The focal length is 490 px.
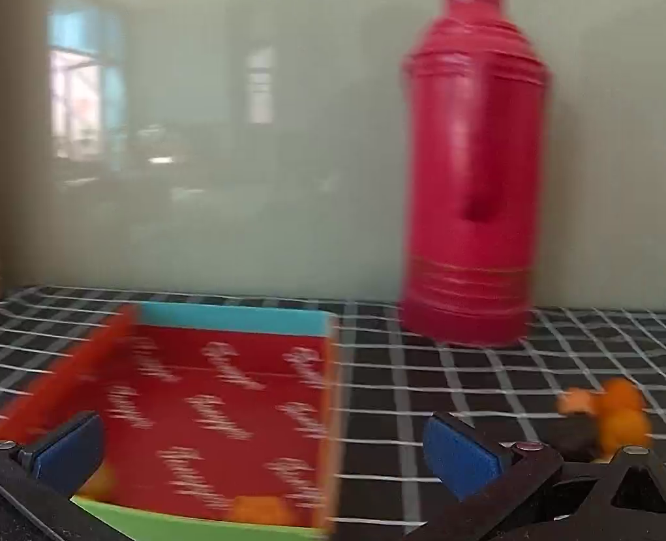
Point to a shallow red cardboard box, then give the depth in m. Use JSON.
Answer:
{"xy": [214, 409], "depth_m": 0.327}

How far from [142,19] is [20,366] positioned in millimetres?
450

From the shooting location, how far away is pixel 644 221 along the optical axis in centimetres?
56.0

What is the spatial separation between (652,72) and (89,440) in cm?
71.7

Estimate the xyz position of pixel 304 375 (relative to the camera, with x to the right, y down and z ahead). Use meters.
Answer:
(-0.022, 0.083, 0.382)

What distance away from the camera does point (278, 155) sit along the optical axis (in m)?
0.57

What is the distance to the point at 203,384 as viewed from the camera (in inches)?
14.19

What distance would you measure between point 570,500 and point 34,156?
707 mm

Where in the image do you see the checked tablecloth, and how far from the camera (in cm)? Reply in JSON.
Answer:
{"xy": [462, 370], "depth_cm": 40.6}

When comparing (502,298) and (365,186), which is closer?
(502,298)

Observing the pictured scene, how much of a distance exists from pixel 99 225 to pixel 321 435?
452 millimetres

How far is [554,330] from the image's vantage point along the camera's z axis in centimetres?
50.1

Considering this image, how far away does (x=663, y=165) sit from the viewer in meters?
0.54

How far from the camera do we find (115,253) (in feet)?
1.98

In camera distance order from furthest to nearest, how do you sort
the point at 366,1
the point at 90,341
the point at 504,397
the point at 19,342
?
the point at 366,1 → the point at 19,342 → the point at 504,397 → the point at 90,341

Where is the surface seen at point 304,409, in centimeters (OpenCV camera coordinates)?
(-1.9, 9.8, 33.7)

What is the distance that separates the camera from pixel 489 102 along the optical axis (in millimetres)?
383

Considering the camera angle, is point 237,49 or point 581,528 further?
point 237,49

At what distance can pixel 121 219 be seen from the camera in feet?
1.94
